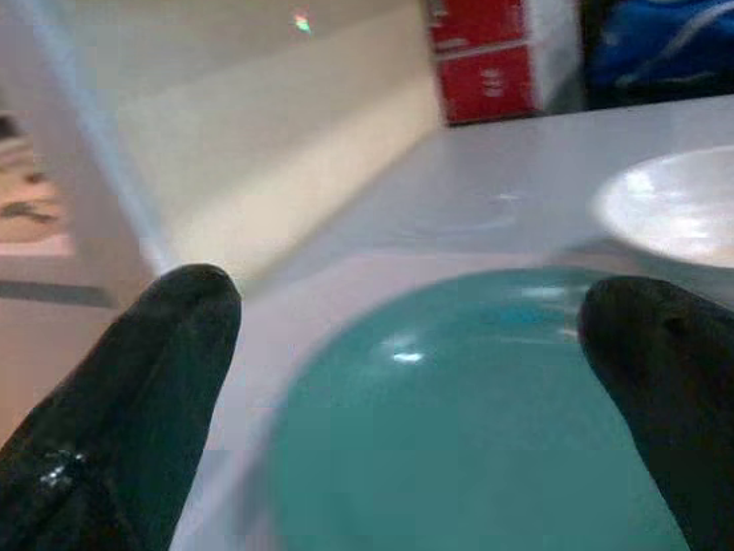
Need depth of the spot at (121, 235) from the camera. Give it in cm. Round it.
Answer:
That's 42 centimeters.
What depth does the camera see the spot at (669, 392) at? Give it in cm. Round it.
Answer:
8 centimeters from the camera.
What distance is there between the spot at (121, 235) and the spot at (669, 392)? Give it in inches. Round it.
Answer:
The distance is about 17 inches.
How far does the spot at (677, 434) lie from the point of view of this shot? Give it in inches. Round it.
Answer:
Looks like 3 inches.
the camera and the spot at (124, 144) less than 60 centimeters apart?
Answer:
yes
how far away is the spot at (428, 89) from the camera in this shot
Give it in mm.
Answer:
Looks like 806 millimeters.
